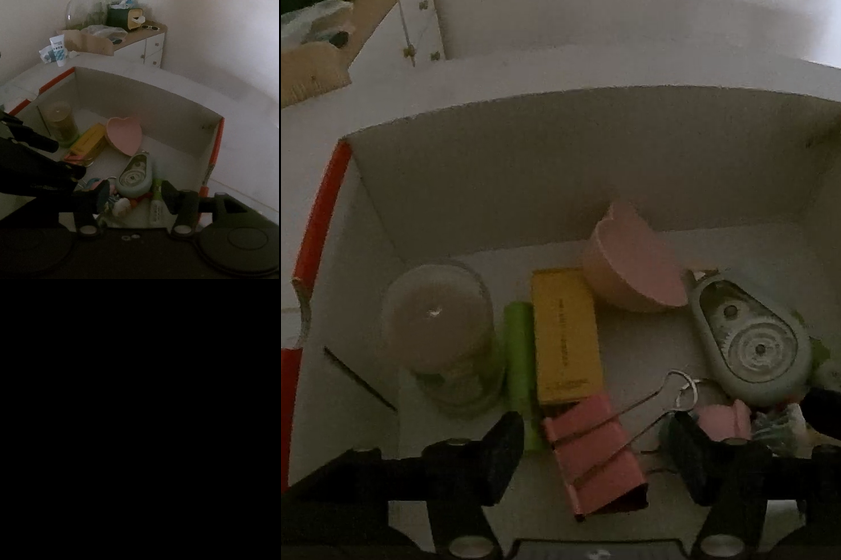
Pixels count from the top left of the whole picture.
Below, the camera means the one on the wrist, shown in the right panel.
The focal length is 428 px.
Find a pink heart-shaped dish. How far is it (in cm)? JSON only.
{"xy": [630, 270], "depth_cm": 20.9}
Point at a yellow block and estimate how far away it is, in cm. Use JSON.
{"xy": [565, 343], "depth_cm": 19.6}
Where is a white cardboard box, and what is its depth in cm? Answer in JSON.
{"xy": [384, 234], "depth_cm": 21.2}
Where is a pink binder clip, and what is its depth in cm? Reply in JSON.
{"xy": [596, 452], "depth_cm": 17.1}
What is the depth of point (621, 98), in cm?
18.6
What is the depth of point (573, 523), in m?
0.19
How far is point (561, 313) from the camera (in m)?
0.20
